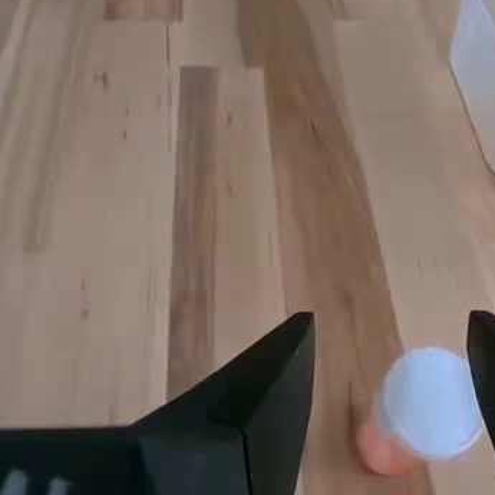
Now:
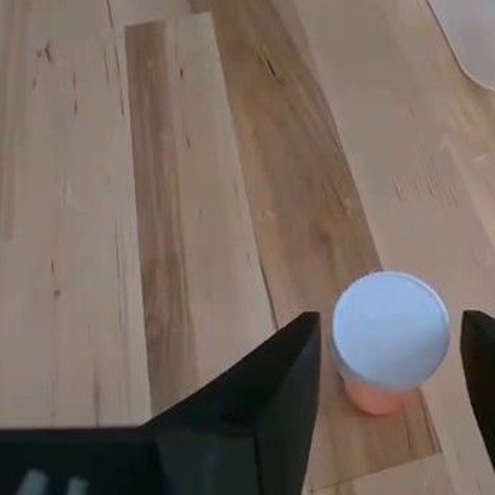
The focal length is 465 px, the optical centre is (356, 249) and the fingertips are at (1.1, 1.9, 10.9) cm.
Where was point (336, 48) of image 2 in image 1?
[375, 121]
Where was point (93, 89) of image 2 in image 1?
[144, 120]
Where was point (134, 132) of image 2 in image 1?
[178, 168]
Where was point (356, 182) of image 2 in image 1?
[382, 251]
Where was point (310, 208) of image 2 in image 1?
[338, 269]
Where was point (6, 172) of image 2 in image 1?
[49, 186]
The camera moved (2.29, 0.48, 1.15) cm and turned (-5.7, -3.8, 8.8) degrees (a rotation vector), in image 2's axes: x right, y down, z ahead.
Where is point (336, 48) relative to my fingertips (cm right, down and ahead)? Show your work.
In image 1: (375, 121)
Lens distortion: small
With the camera's turn undone = (375, 121) rotated by (5.7, 3.8, -8.8) degrees = (383, 65)
Parallax in x = 383 - 336 = 47 px
Pixels from centre = 383 - 356 = 27 px
Depth = (focal length * move right - pixels from centre * move ahead) / parallax = (465 * 2.29 - 27 * 1.15) / 47 = (1064.85 - 31.05) / 47 = 1033.8 / 47 = 22.0 cm
Right of the camera = (x - centre x) * depth / focal length = (336 - 356) * 22.0 / 465 = -0.9 cm
Down from the camera = (y - centre y) * depth / focal length = (48 - 249) * 22.0 / 465 = -9.5 cm
From the fingertips = (right, down, depth) - fingertips = (-0.9, -9.5, 22.0) - (1.1, 1.9, 10.9) = (-2.0, -11.4, 11.1) cm
Between the fingers? no
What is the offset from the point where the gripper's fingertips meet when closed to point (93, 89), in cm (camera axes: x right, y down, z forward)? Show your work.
In image 1: (144, 120)
Lens distortion: small
With the camera's turn undone = (144, 120) rotated by (5.7, 3.8, -8.8) degrees = (154, 106)
Parallax in x = 154 - 93 = 61 px
Pixels from centre = 154 - 356 = -202 px
Depth = (focal length * move right - pixels from centre * move ahead) / parallax = (465 * 2.29 - (-202) * 1.15) / 61 = (1064.85 - (-232.3)) / 61 = 1297.15 / 61 = 21.3 cm
Right of the camera: about -12.2 cm
Down from the camera: about -7.4 cm
From the fingertips = (right, down, depth) - fingertips = (-12.2, -7.4, 21.3) - (1.1, 1.9, 10.9) = (-13.3, -9.3, 10.4) cm
Between the fingers? no
